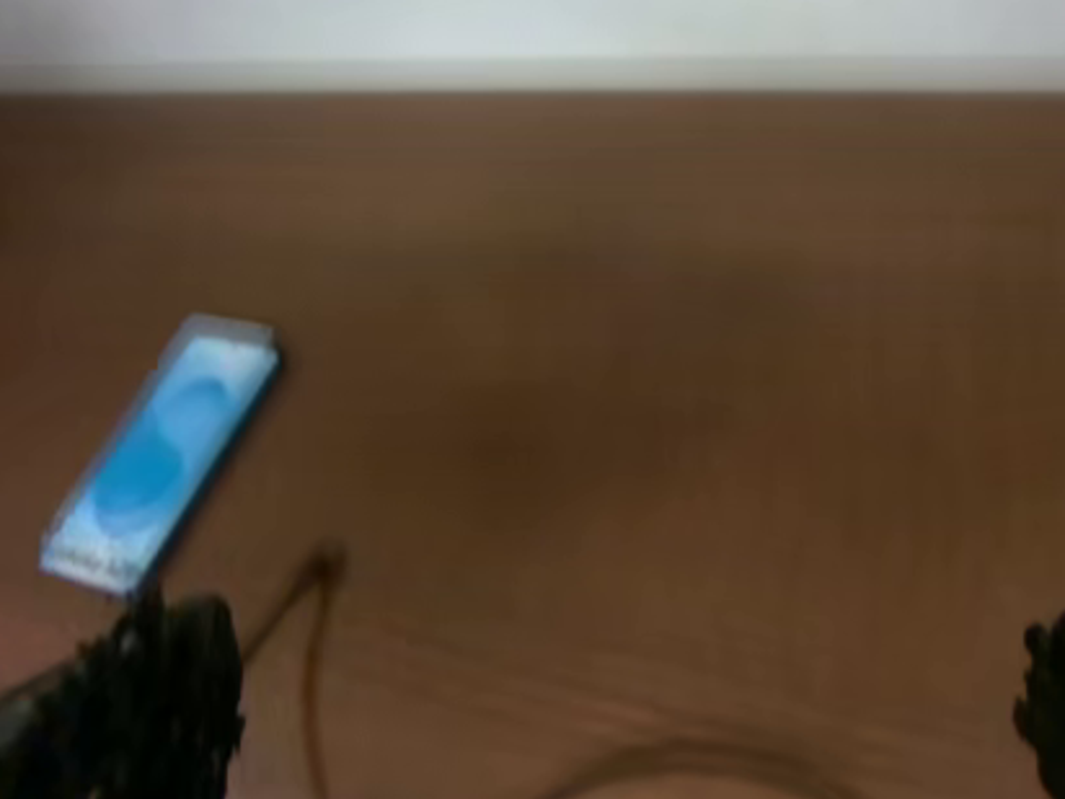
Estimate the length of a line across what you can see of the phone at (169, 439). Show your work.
Physical size ≈ 17.5 cm
Endpoints: (81, 583), (242, 321)
Size in the image = sqrt((242 - 81)^2 + (583 - 321)^2) = 308 px
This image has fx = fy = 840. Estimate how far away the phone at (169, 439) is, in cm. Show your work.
Depth = focal length * physical size / size in the image = 840 * 17.5 / 308 = 47.7 cm
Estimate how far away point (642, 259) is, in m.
0.510
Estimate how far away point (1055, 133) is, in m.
0.507
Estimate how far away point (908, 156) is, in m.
0.519
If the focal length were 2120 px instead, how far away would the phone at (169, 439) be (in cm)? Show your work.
Depth = focal length * physical size / size in the image = 2120 * 17.5 / 308 = 120.5 cm
